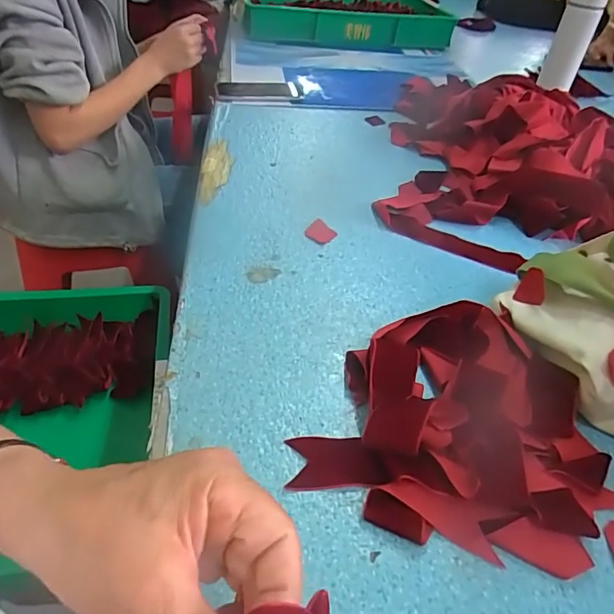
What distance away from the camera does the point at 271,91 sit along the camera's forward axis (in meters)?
0.889

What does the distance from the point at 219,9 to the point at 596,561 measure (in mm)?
2413

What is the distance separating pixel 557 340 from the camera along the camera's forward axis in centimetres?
40.2

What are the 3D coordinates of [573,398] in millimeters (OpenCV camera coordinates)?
(212, 72, 391)

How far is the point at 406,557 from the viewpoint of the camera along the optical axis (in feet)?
1.027

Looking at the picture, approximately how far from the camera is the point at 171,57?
79.0cm

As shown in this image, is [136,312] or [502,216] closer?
[502,216]

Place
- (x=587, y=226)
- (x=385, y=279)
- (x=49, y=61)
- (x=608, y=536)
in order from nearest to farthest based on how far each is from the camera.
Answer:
(x=608, y=536) < (x=385, y=279) < (x=587, y=226) < (x=49, y=61)

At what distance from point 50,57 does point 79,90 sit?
0.052 m

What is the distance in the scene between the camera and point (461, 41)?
143.9cm

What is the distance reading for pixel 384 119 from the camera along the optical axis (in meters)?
0.856

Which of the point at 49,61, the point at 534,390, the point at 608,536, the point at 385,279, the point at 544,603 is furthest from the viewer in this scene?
the point at 49,61

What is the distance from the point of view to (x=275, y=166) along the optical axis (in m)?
0.686

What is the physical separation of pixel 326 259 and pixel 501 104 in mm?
399

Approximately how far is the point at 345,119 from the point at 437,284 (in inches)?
18.12

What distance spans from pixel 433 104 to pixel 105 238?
0.648m

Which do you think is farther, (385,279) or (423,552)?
(385,279)

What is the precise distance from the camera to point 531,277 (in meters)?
0.449

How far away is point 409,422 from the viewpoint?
0.332m

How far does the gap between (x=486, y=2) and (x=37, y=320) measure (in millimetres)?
1700

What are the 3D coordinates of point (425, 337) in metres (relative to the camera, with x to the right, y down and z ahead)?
(0.103, 0.025, 0.425)

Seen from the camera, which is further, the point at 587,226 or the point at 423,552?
the point at 587,226

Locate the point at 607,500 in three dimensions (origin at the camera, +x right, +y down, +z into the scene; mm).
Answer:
(211, 135, 350)
